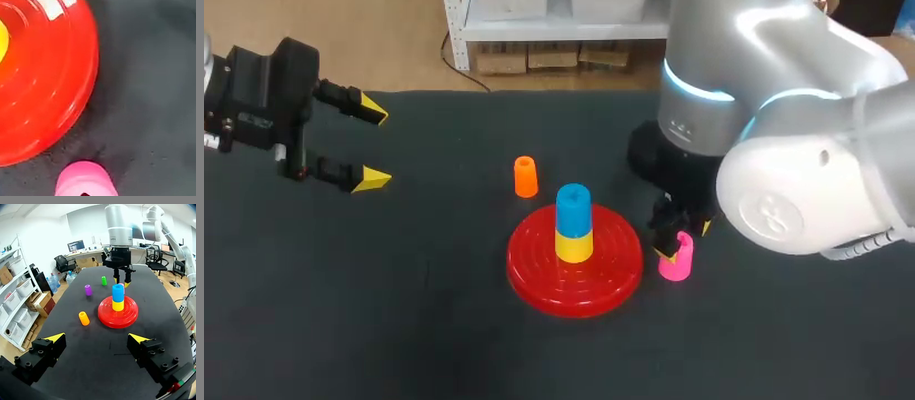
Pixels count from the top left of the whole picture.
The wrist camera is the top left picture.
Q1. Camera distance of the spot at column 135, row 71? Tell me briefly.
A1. Roughly 165 mm from the viewpoint.

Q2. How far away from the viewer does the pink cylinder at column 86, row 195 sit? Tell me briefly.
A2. Close to 98 mm.

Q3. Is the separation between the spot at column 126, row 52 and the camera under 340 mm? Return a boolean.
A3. True

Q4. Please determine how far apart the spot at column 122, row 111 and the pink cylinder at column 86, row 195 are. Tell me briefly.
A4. Around 75 mm, point to point.

